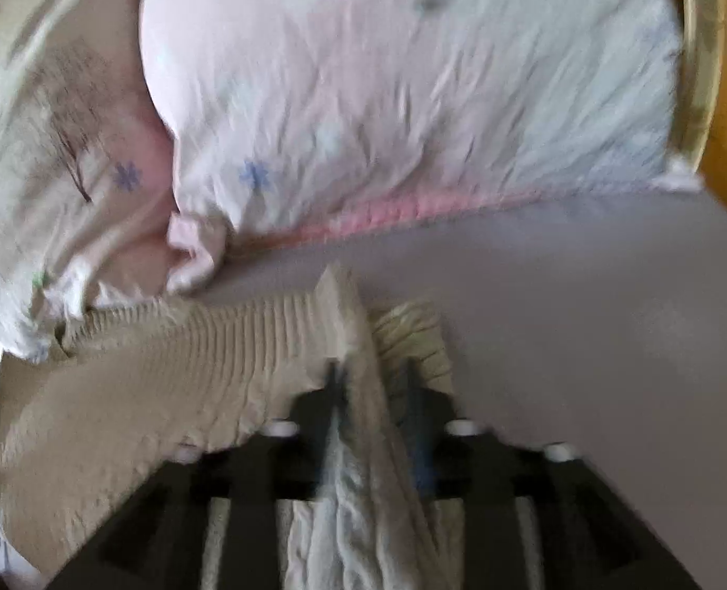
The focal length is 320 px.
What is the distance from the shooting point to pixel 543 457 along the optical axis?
66 mm

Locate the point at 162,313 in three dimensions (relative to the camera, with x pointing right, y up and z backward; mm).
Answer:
(-166, -15, -232)

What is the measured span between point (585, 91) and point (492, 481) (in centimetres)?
27.7

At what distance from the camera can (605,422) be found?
0.384ft

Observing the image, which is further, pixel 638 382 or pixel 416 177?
pixel 416 177

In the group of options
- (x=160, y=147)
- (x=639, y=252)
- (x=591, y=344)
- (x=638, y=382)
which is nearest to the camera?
(x=638, y=382)

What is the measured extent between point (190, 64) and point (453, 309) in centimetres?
24.4

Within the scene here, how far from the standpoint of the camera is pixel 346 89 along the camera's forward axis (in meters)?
0.173

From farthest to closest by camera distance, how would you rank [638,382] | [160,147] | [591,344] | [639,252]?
1. [160,147]
2. [639,252]
3. [591,344]
4. [638,382]

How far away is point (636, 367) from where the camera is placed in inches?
5.05

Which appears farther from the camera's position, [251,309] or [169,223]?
[169,223]

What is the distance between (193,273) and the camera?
0.797 feet

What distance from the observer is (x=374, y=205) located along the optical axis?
25.4 centimetres

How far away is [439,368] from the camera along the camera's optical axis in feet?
0.514

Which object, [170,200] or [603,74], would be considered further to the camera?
[170,200]

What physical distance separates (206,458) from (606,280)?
235 mm

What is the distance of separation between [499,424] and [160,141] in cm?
33.2

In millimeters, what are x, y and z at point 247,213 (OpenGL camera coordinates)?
(-90, 63, -236)

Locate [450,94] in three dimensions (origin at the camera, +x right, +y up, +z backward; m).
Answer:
(0.056, 0.133, -0.181)

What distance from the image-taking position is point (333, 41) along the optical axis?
0.151 m

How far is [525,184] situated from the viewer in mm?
252

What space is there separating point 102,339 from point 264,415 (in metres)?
0.206

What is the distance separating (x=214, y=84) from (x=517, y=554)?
0.258 metres
